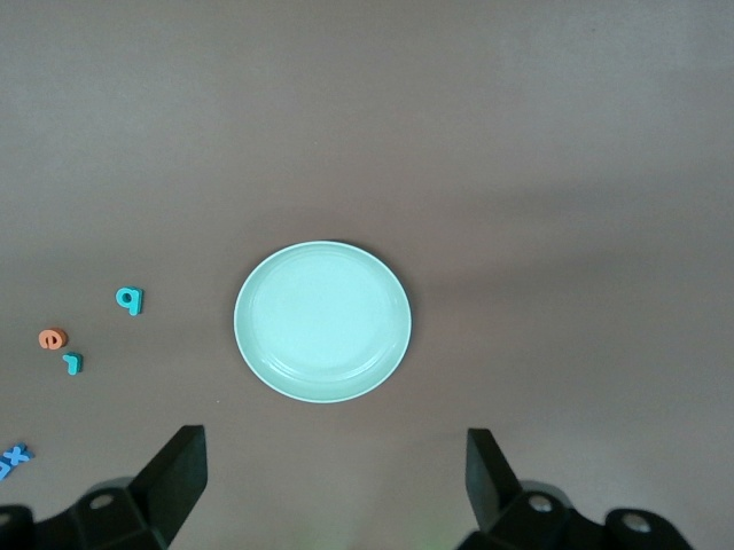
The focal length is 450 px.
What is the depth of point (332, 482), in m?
0.598
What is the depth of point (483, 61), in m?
0.445
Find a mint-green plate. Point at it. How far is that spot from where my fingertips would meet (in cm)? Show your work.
Where the fingertips would meet: at (340, 438), depth ≈ 16.4 cm
Mint-green plate: at (322, 309), depth ≈ 51.7 cm
Forward = object depth - fingertip depth = 51.7 - 16.4 = 35.3 cm
Right of the fingertips ≈ -4.4 cm
Down from the fingertips ≈ -2.1 cm
Straight-line distance = sqrt(forward^2 + right^2 + down^2) = sqrt(35.3^2 + (-4.4)^2 + (-2.1)^2) = 35.6 cm
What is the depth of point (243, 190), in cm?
47.5
